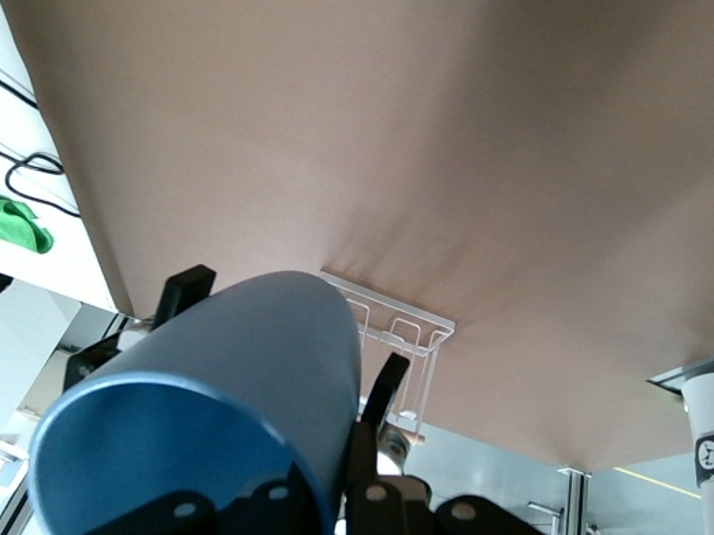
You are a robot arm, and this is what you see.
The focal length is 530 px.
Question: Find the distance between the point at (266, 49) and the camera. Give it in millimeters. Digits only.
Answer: 482

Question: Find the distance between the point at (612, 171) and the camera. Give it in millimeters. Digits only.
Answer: 485

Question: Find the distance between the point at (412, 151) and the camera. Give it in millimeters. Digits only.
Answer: 539

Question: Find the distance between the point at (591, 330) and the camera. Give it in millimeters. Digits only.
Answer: 734

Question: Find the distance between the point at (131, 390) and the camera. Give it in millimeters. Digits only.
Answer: 177

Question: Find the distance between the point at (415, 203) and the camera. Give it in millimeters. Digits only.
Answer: 606

